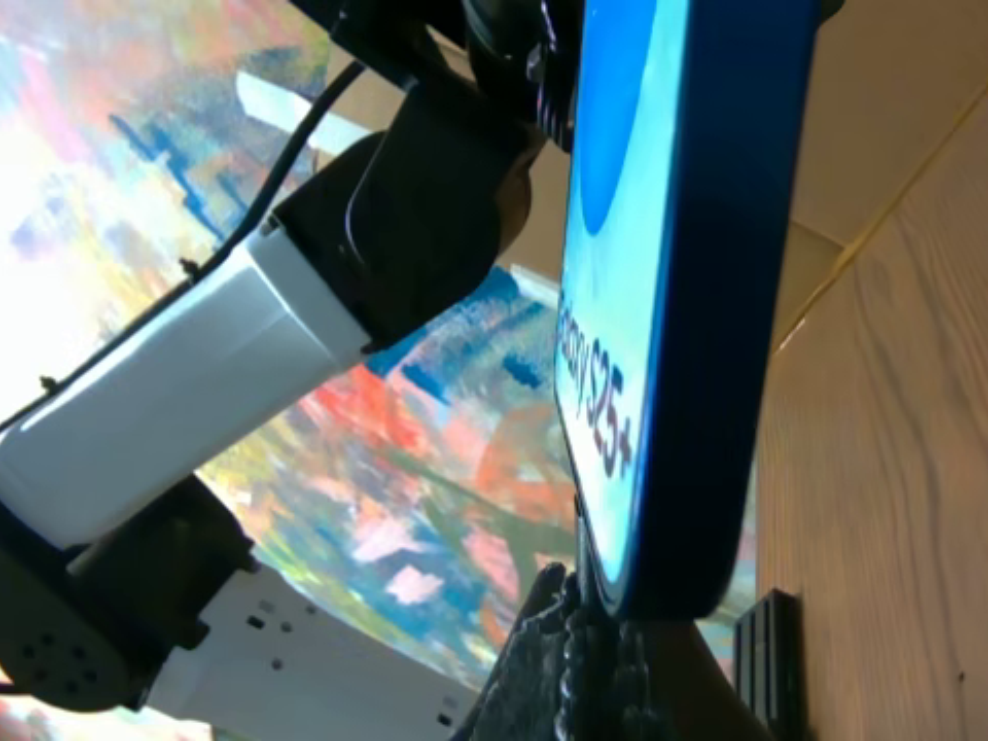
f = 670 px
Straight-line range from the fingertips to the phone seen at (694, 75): 7.7 centimetres.
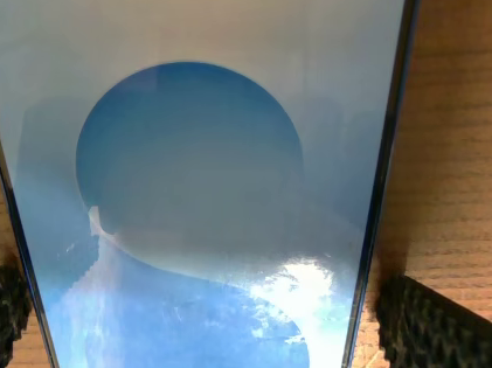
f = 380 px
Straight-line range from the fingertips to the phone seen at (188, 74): 5.7 centimetres.
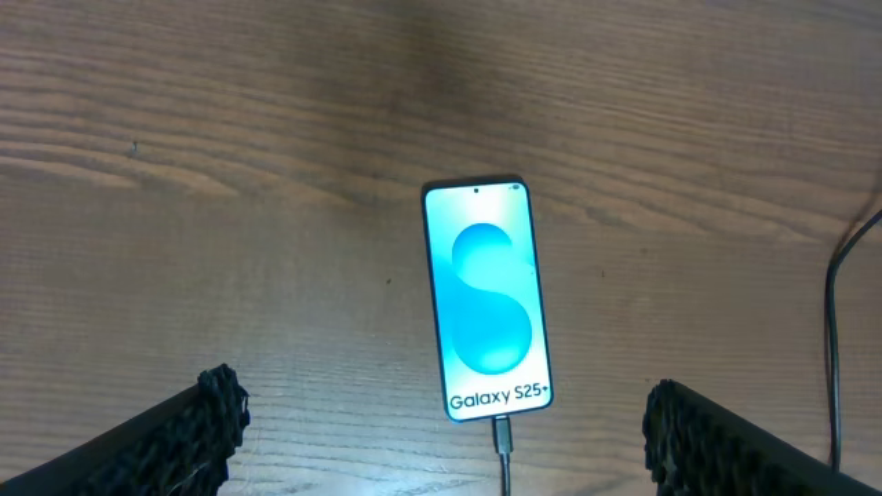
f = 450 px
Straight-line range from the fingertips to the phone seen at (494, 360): 21.3 centimetres.
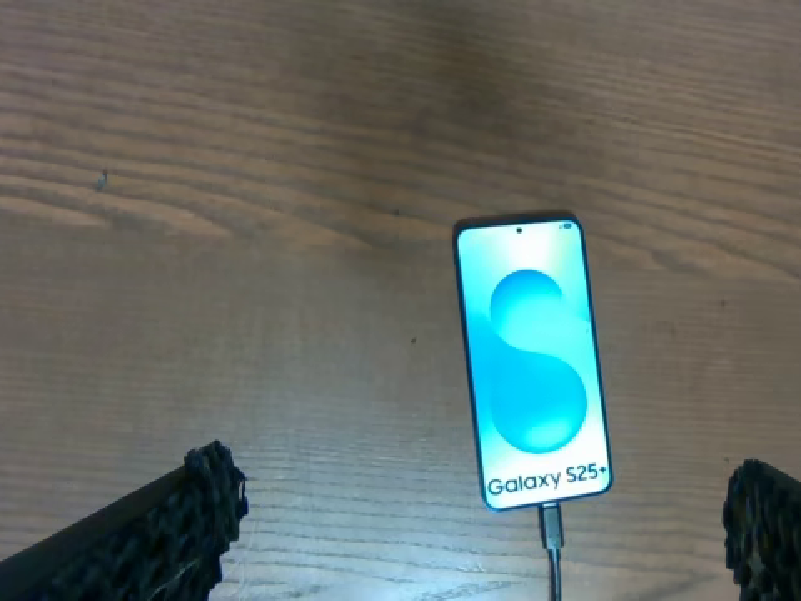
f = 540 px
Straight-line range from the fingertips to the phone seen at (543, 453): 21.4 centimetres.
